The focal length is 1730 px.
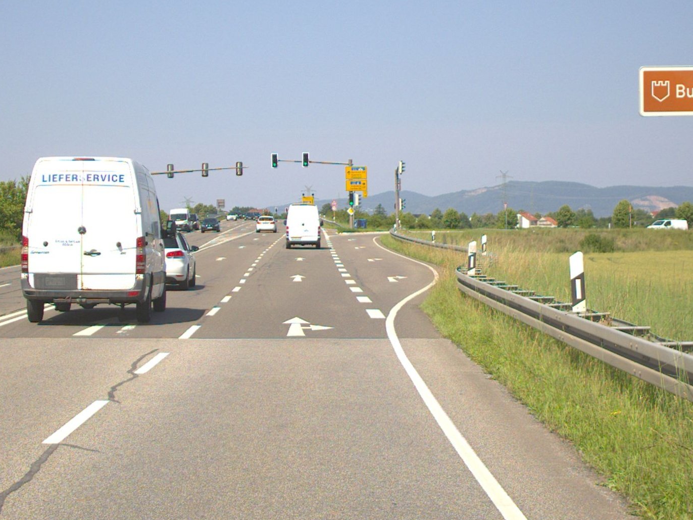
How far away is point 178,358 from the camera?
67.9 feet

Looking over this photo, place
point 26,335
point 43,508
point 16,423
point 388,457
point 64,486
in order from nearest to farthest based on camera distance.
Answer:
point 43,508 → point 64,486 → point 388,457 → point 16,423 → point 26,335

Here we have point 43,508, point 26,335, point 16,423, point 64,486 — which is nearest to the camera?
point 43,508

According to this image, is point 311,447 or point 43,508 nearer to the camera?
point 43,508

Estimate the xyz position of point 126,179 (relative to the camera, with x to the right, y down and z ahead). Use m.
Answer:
(-3.34, -1.21, 26.24)

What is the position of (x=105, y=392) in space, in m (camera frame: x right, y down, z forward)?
(-2.27, 1.24, 16.25)

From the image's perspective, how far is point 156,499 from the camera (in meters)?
9.96

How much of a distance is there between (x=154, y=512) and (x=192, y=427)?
13.4 ft

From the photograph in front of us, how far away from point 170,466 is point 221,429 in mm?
2007

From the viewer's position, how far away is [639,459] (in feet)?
36.1

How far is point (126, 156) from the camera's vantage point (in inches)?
1039

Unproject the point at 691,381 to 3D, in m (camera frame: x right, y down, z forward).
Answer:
(2.12, 0.74, 10.68)

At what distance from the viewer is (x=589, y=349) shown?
15.7m

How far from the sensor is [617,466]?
11.3 metres

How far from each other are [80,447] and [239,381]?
17.6 feet

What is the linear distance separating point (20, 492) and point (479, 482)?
2.80 meters

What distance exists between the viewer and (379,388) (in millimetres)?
17050

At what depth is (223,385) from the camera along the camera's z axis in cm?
1716

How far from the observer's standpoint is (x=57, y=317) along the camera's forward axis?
28.8 metres

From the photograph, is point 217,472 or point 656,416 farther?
point 656,416

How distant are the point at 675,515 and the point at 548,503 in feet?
2.99

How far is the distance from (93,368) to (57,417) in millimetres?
4869

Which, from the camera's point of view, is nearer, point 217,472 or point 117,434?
point 217,472
